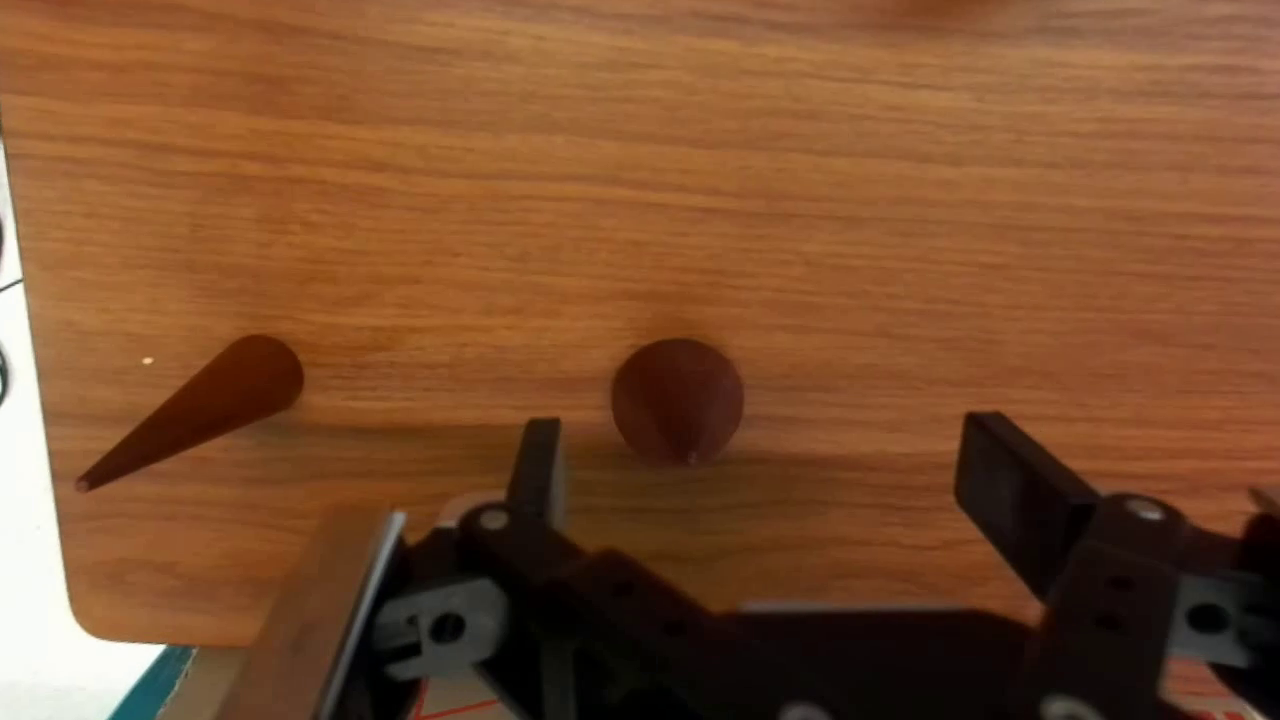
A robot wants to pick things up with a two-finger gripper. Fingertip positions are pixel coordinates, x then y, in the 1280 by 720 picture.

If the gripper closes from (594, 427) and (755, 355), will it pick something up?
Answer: Yes

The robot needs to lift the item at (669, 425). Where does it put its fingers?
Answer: [[667, 315], [688, 473]]

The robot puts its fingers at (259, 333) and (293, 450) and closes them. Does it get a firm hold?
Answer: No

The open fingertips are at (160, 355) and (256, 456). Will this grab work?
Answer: Yes

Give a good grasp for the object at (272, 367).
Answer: [[158, 344], [246, 471]]

